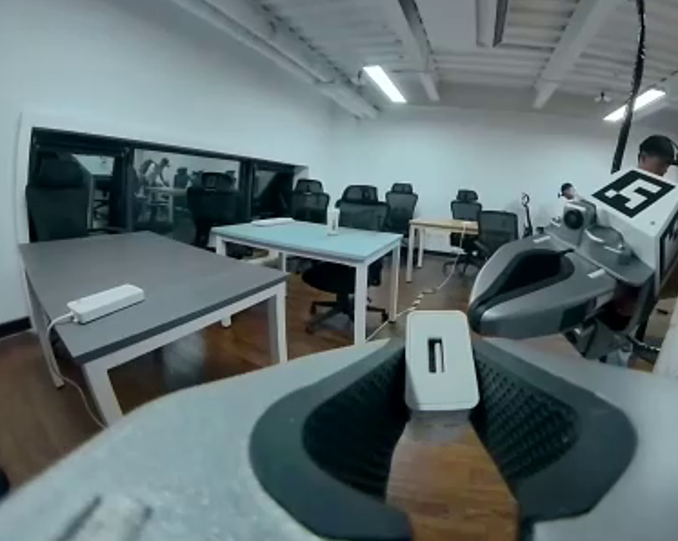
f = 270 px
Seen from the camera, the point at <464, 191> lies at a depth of 3.39 metres.
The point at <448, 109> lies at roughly 3.38 metres from the camera.
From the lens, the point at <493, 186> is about 3.36 metres away.
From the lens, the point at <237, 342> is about 2.09 metres away.
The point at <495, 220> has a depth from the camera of 2.41 metres.
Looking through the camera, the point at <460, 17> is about 1.36 metres away.
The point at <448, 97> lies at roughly 3.32 metres from the camera.
